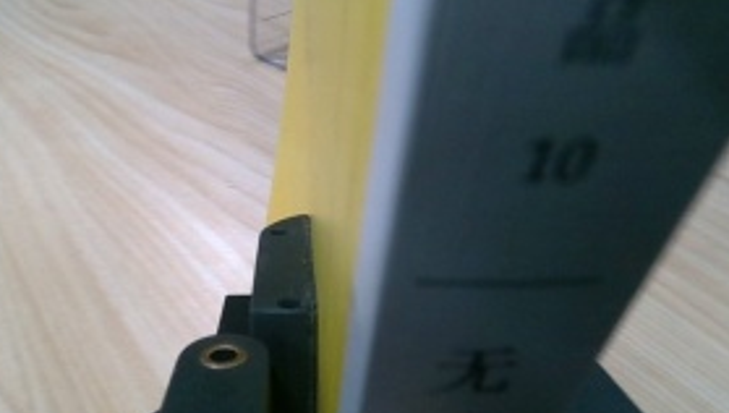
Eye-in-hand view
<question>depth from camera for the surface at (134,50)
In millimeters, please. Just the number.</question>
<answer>347</answer>
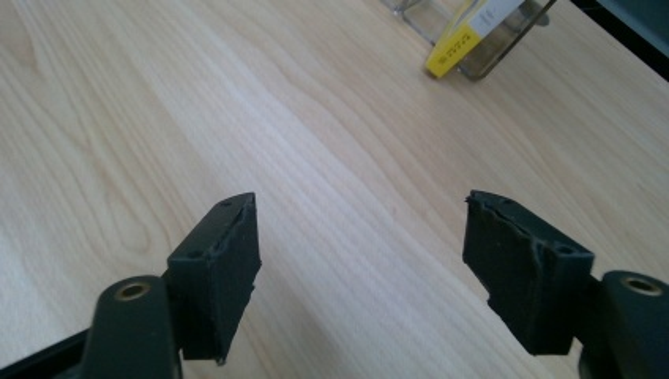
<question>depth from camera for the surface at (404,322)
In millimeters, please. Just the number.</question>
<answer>154</answer>
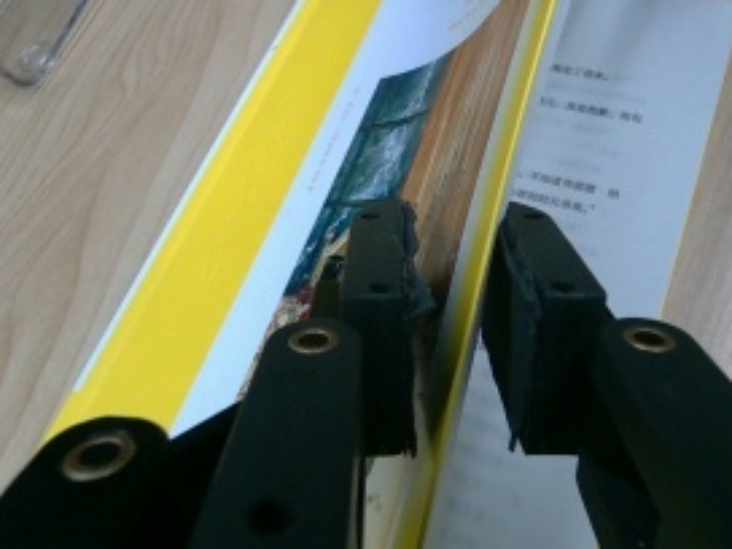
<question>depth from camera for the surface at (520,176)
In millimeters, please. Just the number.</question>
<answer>179</answer>
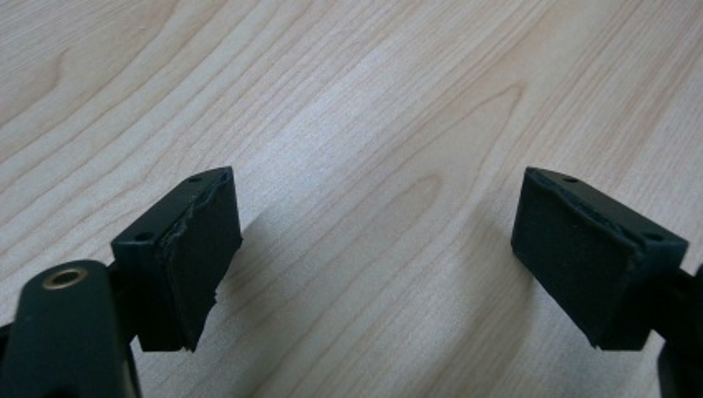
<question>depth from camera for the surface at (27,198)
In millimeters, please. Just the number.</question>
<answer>107</answer>
